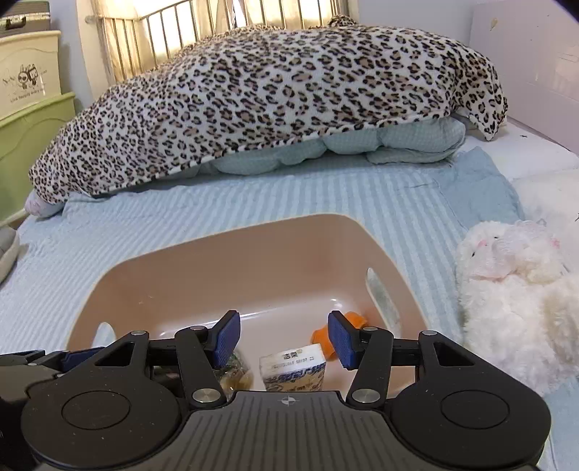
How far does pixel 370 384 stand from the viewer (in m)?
0.063

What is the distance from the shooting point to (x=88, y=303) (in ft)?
0.746

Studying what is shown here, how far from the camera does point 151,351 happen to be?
0.081 meters

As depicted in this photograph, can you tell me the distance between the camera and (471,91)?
473 mm

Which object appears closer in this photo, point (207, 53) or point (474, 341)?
point (474, 341)

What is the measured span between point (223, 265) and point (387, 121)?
1.582ft

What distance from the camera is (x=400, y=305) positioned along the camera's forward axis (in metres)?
0.195

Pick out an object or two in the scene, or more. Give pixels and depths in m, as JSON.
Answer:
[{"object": "white plush toy", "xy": [517, 282], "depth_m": 0.199}, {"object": "printed box", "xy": [293, 365], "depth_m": 0.179}]

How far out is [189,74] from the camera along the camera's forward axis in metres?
0.527

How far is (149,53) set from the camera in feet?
4.536

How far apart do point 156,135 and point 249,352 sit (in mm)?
596

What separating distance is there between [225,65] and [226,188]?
1.016ft

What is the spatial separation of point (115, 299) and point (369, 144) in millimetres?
636

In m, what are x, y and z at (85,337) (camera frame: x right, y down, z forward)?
(-0.203, 0.083, 0.208)

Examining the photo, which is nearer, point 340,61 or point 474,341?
point 474,341

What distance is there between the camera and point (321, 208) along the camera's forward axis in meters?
0.509

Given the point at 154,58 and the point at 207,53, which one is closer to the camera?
the point at 207,53

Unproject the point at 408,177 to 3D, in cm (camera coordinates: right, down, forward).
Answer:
(26.9, -17.3, 54.7)
